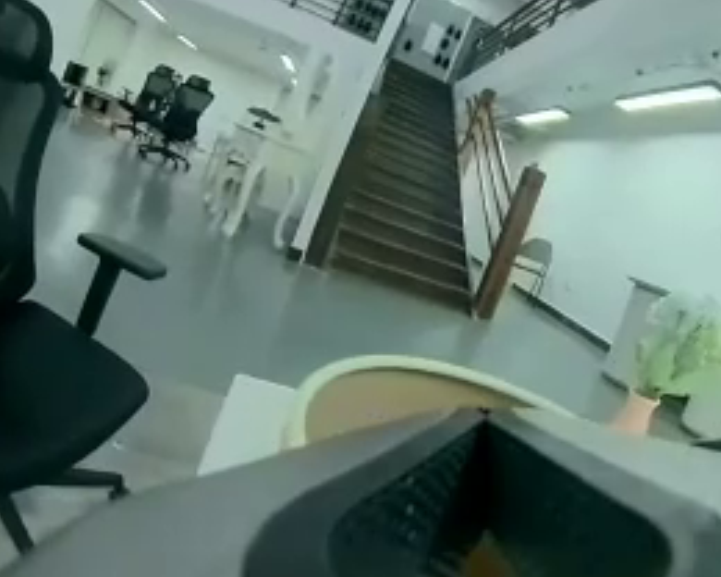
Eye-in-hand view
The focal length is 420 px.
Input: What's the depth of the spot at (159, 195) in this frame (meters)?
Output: 3.19 m
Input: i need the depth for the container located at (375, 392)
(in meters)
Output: 0.24 m
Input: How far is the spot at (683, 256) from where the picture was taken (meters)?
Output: 2.52 m
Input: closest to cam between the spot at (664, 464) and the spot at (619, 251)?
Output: the spot at (664, 464)
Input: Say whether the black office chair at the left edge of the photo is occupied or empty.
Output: The black office chair is empty.
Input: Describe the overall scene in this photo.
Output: The photo shows a tilted view of a bright indoor space with white walls and a smooth grey floor. A dark staircase with a wooden railing rises to an upper level, with black office chairs and desks in the area to its left. In the foreground are a rounded piece with a pale rim and a dark grey structure with a hollow opening, while a pink vase of pale green foliage stands at the right.
